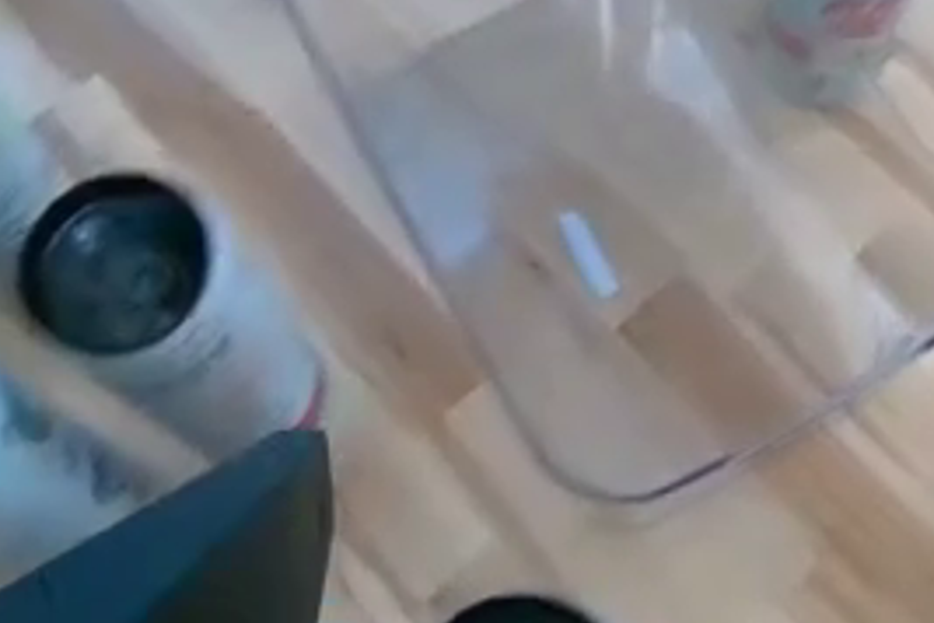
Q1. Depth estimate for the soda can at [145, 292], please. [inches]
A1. Depth: 12.0 inches.

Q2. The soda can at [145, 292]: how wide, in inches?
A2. Maybe 2.1 inches.

